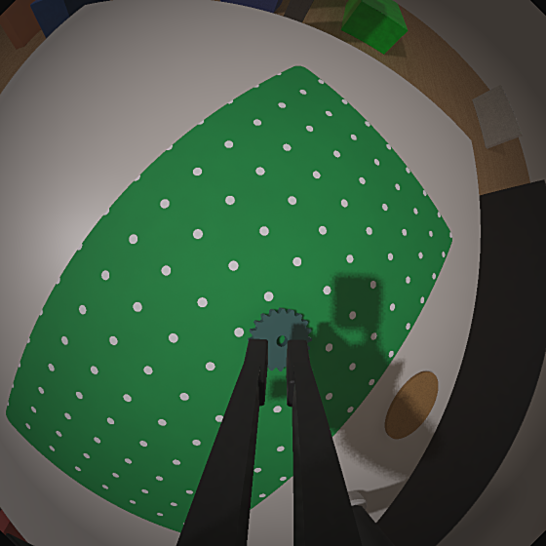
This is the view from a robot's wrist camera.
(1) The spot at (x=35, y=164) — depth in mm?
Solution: 115 mm
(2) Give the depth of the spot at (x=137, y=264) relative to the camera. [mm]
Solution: 147 mm
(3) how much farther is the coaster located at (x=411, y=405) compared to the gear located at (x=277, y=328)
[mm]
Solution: 48 mm
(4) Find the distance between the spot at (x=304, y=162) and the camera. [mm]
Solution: 181 mm
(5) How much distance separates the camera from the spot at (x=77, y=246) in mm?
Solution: 133 mm
